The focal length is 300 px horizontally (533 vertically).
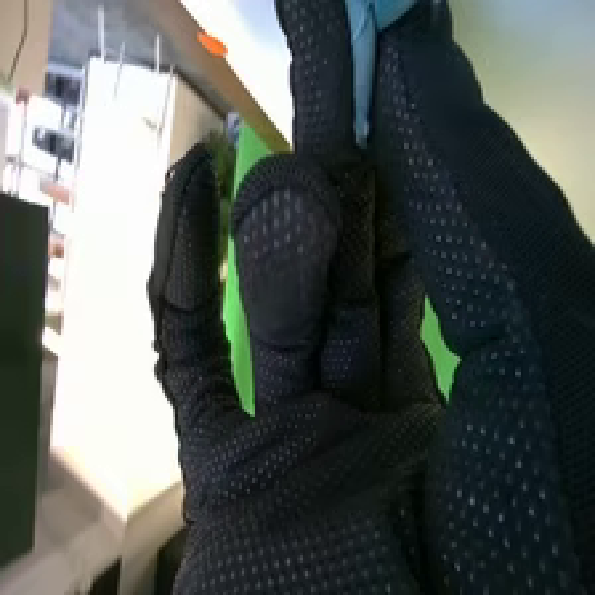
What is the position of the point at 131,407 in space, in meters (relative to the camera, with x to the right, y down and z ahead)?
(-1.746, 0.656, 3.081)

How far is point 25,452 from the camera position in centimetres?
52.9

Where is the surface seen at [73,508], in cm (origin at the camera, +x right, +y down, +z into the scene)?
(-248.0, 131.2, 324.2)

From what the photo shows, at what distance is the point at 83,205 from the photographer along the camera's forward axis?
3176mm

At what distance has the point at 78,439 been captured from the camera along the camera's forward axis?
126.78 inches

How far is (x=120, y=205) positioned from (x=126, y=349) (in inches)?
32.88

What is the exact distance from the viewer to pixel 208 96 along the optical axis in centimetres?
332.4

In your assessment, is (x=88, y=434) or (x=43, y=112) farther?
(x=43, y=112)

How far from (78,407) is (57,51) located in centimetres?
221.4

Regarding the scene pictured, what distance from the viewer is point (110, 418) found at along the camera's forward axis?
313.2 cm

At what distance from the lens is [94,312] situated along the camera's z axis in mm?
3152

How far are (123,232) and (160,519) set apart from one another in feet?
6.392

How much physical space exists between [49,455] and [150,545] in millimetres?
1234

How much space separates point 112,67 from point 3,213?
331.0cm

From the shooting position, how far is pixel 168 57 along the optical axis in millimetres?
2867

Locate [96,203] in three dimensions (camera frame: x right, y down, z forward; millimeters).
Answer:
(-2144, -544, 3136)

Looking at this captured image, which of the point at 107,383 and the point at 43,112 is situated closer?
the point at 107,383

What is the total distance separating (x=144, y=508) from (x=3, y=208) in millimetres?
3441

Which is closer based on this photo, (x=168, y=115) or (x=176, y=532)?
(x=168, y=115)

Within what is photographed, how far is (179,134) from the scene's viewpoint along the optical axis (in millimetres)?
3076

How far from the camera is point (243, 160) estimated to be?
90.7 cm
